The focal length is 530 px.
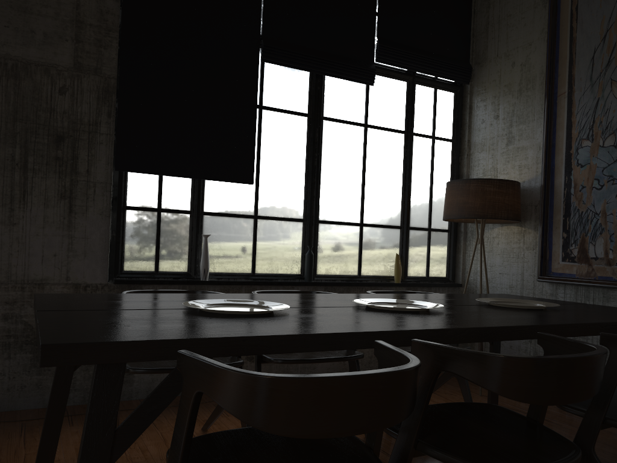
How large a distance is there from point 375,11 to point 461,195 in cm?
211

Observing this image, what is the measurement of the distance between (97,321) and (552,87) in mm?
4708

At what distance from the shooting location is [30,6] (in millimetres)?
4034

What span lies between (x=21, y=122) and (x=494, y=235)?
4.58 meters

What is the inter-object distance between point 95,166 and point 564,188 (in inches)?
163

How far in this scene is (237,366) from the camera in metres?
3.27

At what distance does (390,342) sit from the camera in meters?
2.17

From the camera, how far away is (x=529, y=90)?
5418 mm

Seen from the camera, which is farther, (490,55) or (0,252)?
(490,55)

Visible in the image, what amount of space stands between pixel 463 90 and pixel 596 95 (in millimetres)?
1731

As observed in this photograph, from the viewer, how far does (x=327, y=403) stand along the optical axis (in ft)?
4.59

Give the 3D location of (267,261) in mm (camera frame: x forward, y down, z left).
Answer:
(5088, 126, 393)

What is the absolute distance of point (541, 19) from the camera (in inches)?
209

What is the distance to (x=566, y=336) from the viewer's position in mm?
2674

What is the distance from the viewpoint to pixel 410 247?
5885mm

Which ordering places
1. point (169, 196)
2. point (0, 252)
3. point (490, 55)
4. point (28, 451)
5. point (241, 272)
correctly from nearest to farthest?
point (28, 451), point (0, 252), point (169, 196), point (241, 272), point (490, 55)

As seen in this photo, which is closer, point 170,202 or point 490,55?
point 170,202

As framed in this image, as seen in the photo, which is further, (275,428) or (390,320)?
(390,320)

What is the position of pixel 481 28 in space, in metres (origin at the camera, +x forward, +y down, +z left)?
(6.03, -2.49, -1.96)

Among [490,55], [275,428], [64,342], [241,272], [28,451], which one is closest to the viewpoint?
[275,428]

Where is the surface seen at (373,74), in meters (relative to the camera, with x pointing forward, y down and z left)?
(5.47, -1.78, -0.67)

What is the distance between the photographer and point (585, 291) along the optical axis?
15.7ft

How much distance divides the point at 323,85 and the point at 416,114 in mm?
1193
